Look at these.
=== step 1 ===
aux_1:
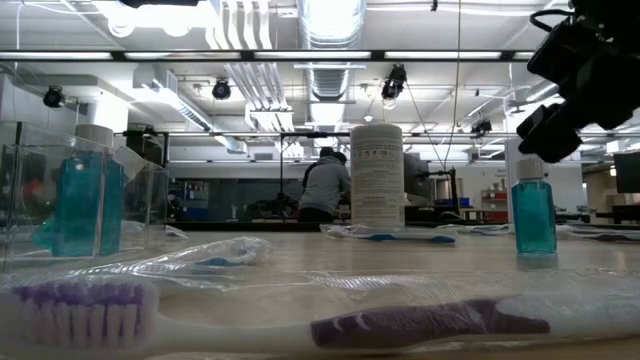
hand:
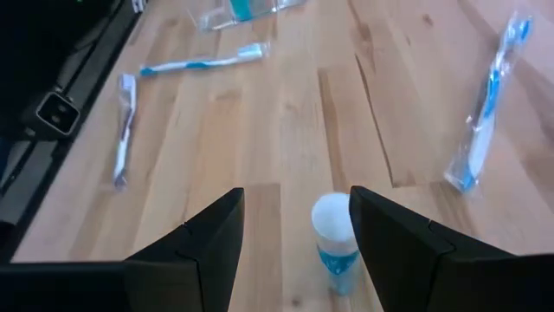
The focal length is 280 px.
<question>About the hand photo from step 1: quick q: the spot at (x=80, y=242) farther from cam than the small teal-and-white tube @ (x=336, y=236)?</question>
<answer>Yes</answer>
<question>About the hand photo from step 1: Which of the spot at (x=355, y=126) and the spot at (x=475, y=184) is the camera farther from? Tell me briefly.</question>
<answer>The more distant is the spot at (x=355, y=126).</answer>
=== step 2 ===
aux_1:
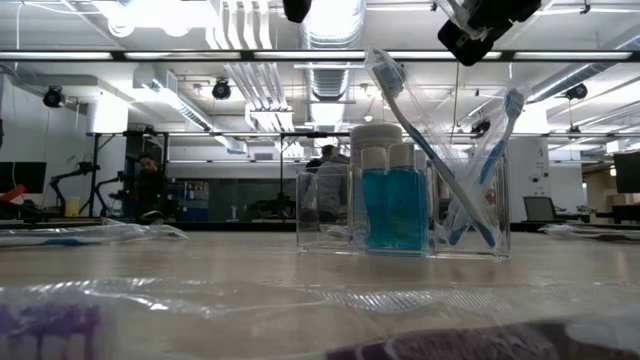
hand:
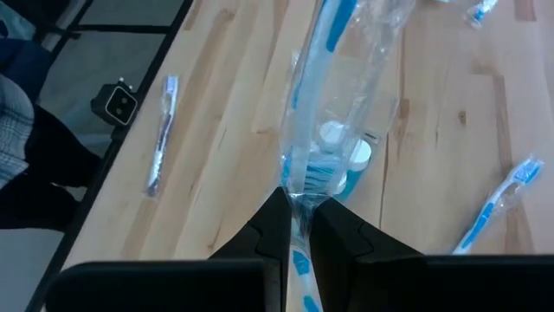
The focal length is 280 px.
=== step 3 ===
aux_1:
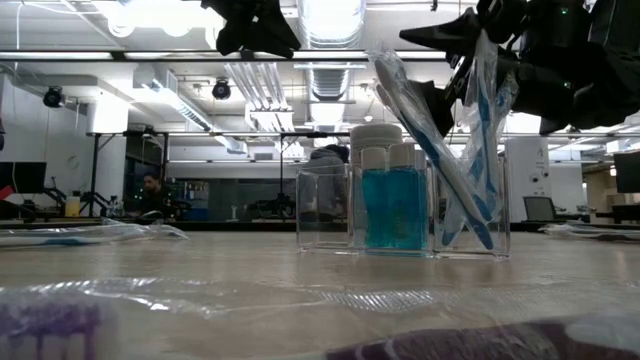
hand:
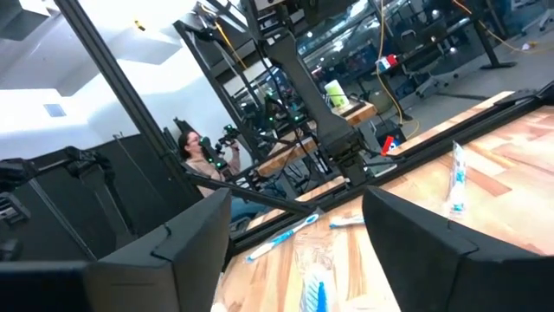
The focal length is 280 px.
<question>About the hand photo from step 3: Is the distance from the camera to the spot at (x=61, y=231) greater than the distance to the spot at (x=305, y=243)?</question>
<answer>Yes</answer>
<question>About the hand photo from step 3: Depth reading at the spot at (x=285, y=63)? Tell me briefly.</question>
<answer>23.7 inches, roughly.</answer>
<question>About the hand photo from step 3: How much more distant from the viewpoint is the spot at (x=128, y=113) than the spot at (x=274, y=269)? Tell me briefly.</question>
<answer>Roughly 4.7 inches farther from the camera.</answer>
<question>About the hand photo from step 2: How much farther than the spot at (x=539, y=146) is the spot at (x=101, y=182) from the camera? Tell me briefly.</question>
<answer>Approximately 3.2 inches.</answer>
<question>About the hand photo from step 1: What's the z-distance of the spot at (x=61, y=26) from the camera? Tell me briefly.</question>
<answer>Its depth is about 98.5 inches.</answer>
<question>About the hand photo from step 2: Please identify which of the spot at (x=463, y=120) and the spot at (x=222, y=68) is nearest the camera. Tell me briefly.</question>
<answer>The spot at (x=463, y=120) is nearer.</answer>
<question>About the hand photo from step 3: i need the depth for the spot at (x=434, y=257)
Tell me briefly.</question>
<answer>2.6 inches or so.</answer>
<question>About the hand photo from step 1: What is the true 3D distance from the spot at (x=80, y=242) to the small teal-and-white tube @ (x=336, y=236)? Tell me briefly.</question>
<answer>Approximately 10.1 inches.</answer>
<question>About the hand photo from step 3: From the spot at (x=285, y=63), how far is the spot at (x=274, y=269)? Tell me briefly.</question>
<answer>Roughly 16.4 inches.</answer>
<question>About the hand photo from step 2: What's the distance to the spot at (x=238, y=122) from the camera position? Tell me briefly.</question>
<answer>I'd say 15.4 inches.</answer>
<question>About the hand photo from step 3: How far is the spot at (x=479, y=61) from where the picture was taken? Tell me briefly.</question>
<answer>The spot at (x=479, y=61) sits about 151.7 inches away.</answer>
